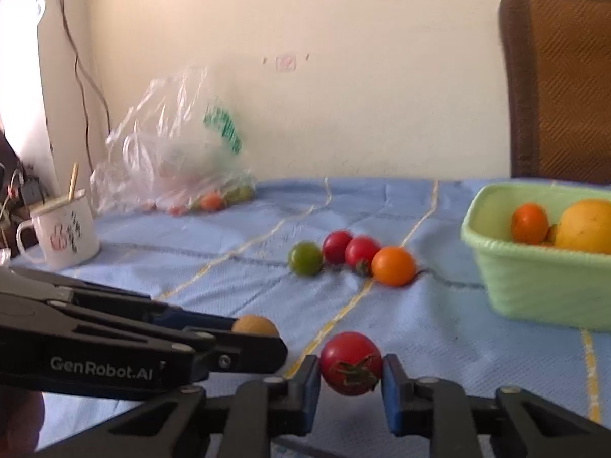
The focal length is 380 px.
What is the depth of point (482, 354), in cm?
19.2
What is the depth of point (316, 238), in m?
0.380
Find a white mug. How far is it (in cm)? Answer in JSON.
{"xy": [61, 222], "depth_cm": 37.3}
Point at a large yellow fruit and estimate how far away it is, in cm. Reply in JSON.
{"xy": [595, 226], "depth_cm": 20.5}
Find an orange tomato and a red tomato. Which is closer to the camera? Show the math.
Orange tomato: at (392, 266), depth: about 26.4 cm
Red tomato: at (350, 357), depth: about 13.9 cm
Compare the depths: 13.9 < 26.4
Closer: red tomato
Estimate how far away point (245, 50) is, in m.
0.519
